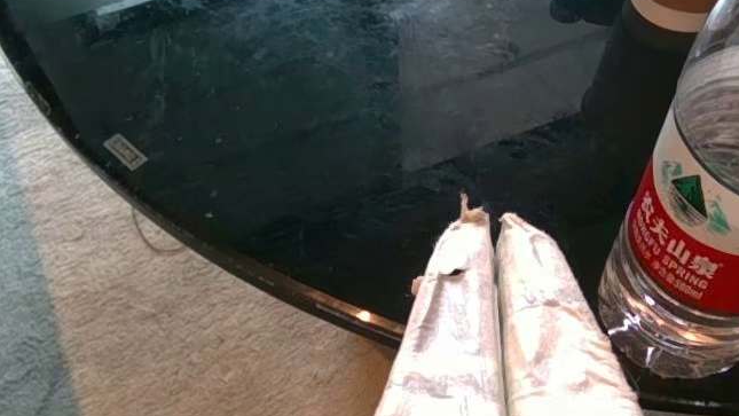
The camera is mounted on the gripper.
1. What is the depth value of the surface at (61, 259)? Answer in a sentence.
The camera is separated from the surface at (61, 259) by 879 mm.
2. If I'm looking through this camera, how far away is the surface at (219, 362)? Answer in a sentence.
From the lens, the surface at (219, 362) is about 787 mm away.
3. Please estimate how far the surface at (61, 259) lies from the surface at (92, 47). Answer in a sentence.
The vector from the surface at (61, 259) to the surface at (92, 47) has a length of 521 mm.
4. what is distance of the surface at (607, 218) to the camera
Answer in a sentence.
Relative to the camera, the surface at (607, 218) sits at a depth of 337 mm.
5. From this vantage point, how far off is the surface at (92, 47)? Answer in a sentence.
From where the picture was taken, the surface at (92, 47) is about 423 mm away.
6. How far off is the surface at (705, 220) from whoever took this picture? Answer in a sentence.
The distance from the camera to the surface at (705, 220) is 209 mm.
7. What's the additional depth of the surface at (289, 414) compared with the surface at (151, 126)? Answer in a sentence.
The additional distance from the camera to the surface at (289, 414), beyond the surface at (151, 126), is 359 mm.
